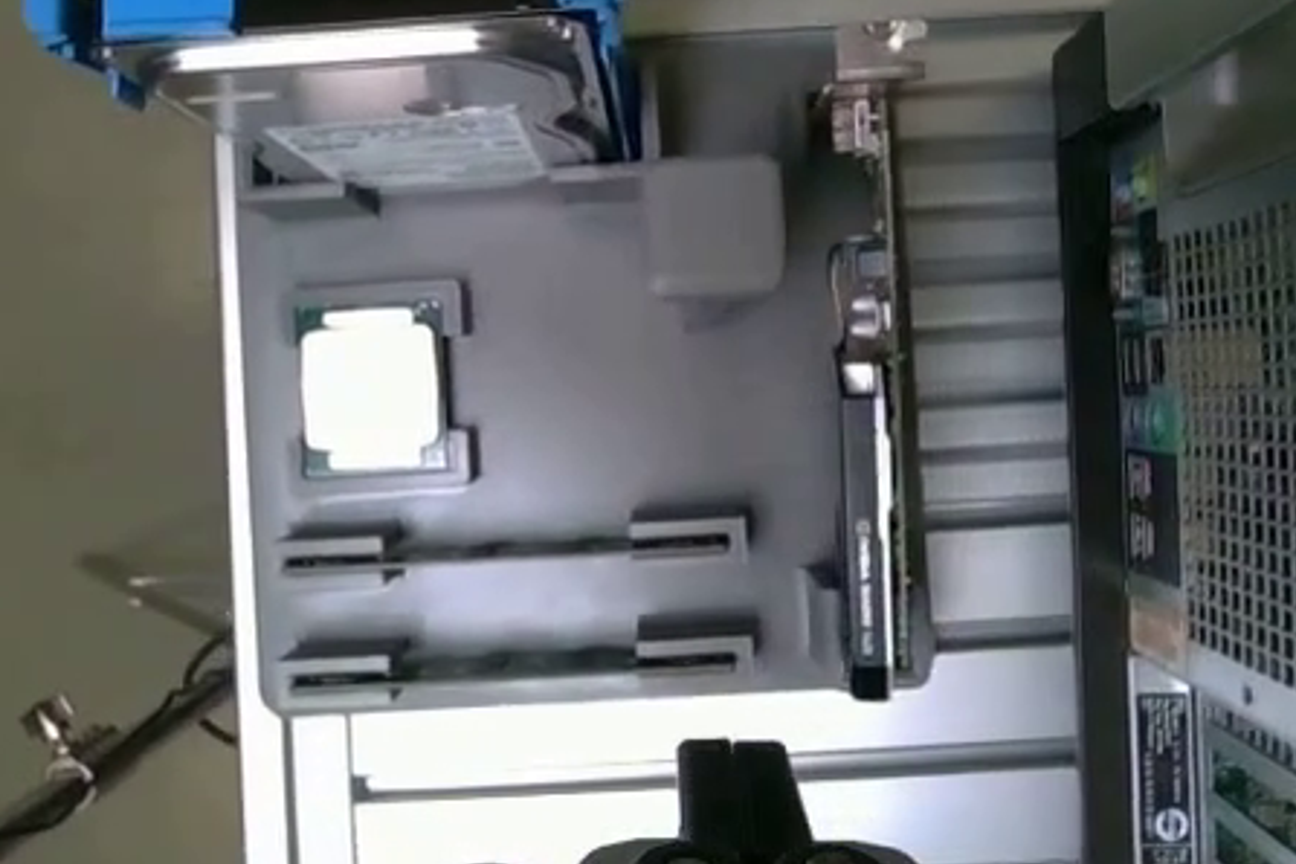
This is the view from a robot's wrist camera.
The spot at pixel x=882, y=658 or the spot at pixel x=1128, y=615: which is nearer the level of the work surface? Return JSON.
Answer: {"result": "spot at pixel x=1128, y=615"}
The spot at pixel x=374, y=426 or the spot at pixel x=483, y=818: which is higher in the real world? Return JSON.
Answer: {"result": "spot at pixel x=374, y=426"}
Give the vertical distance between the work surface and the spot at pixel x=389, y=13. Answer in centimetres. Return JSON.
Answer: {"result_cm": 15.6}
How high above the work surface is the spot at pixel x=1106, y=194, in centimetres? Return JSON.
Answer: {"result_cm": 1.9}
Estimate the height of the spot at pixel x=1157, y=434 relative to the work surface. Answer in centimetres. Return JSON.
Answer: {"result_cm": 4.2}
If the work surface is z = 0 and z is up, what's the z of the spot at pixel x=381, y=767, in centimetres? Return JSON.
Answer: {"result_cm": 0.0}
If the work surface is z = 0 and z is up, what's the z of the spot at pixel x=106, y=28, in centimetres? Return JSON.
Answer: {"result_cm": 16.1}
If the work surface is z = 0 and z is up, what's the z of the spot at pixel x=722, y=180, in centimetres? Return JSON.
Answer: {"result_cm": 14.5}
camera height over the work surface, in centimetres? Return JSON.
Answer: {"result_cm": 37.6}
